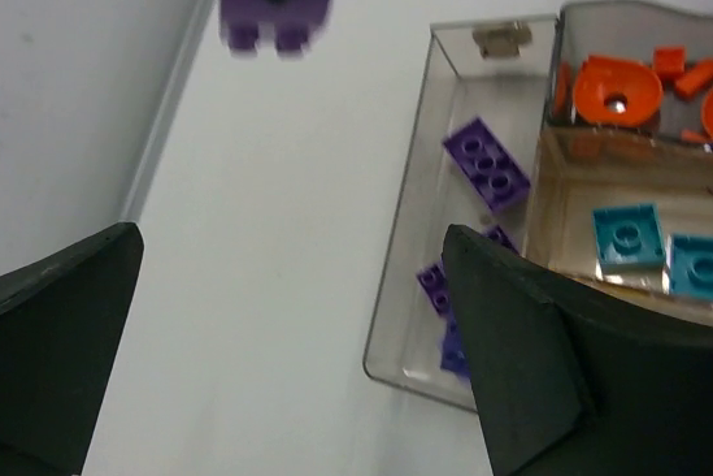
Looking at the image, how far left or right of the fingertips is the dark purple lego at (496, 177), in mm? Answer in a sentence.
The arm's lateral step to align the jaws with the dark purple lego at (496, 177) is 126mm right.
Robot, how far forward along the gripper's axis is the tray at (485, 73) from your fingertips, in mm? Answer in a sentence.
For the fingertips to be even with the tray at (485, 73), the arm must advance 214mm.
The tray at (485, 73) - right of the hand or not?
yes
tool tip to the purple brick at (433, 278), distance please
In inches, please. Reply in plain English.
Straight-line range from the fingertips to the purple brick at (433, 278): 7.9in.
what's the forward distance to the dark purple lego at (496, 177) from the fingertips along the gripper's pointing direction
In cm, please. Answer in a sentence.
Along where the gripper points, the separation between its tips and the dark purple lego at (496, 177) is 12.5cm.
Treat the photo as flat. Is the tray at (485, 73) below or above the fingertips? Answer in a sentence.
The tray at (485, 73) appears above the fingertips in the photo.
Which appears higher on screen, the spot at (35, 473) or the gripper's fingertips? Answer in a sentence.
In the image, the gripper's fingertips appear higher than the spot at (35, 473).
